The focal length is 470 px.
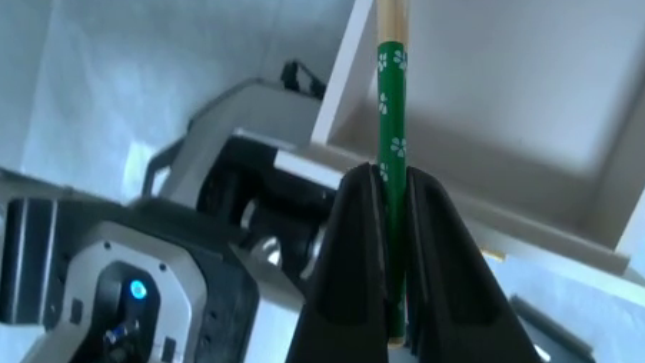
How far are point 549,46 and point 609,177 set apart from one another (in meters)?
0.185

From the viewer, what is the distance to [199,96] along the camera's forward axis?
3.712ft

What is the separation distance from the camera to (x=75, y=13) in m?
1.192

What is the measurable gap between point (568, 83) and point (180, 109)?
864 mm

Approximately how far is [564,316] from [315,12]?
84.0 centimetres

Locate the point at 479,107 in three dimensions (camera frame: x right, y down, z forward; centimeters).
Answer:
(21.2, -9.9, 62.0)

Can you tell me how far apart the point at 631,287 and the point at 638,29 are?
0.338m

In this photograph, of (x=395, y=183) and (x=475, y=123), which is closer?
(x=395, y=183)

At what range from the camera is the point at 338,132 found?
1.909ft

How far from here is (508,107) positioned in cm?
60.9

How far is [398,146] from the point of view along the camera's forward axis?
0.127m

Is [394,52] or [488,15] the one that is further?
[488,15]

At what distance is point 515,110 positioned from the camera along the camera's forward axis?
1.990 feet

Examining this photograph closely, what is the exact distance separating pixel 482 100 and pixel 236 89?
62.3 cm

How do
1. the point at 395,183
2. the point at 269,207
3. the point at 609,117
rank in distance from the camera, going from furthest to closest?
the point at 269,207, the point at 609,117, the point at 395,183

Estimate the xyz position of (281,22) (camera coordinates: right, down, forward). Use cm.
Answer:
(-9.0, -35.1, 104.9)

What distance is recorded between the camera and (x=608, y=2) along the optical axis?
560 millimetres

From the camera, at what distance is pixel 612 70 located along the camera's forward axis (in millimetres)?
572

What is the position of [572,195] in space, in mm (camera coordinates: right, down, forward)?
(334, 18, 600)

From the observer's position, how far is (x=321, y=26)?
1025mm

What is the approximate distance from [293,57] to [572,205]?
67.4cm

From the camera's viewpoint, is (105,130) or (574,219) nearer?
(574,219)

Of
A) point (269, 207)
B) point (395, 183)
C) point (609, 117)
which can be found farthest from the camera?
point (269, 207)
